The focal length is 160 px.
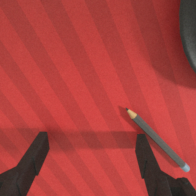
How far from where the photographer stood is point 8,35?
0.433ft

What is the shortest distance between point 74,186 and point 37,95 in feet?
0.427

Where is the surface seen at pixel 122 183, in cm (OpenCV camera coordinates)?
(3.0, 10.7, 20.0)

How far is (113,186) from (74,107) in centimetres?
11.9

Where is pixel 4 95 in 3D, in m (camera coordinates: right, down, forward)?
(-0.090, -0.003, 0.156)

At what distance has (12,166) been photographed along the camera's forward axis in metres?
0.196

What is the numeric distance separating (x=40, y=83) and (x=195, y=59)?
12.9 cm

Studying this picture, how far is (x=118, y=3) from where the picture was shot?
118 millimetres

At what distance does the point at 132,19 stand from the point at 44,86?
0.309 feet

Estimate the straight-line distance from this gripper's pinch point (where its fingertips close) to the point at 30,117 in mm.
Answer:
68

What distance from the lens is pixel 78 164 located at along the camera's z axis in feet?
0.620

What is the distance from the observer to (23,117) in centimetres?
16.5

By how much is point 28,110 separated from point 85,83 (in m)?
0.066

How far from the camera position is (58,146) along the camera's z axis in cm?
17.9

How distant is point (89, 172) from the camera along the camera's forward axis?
0.636 ft

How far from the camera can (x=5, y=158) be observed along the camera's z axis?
19.1 cm

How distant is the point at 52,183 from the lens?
206mm

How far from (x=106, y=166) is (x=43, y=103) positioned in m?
0.103

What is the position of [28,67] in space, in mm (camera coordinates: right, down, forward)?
(-61, -27, 143)
